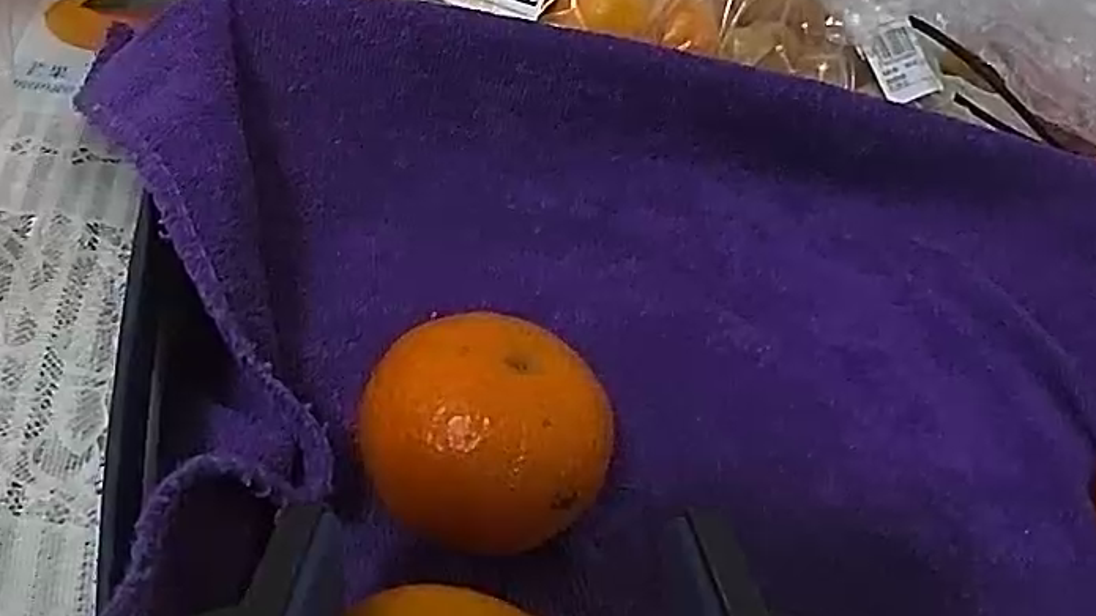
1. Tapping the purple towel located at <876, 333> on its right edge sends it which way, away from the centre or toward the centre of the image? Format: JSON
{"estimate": "toward the centre"}
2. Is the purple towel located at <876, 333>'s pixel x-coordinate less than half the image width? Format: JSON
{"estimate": "no"}
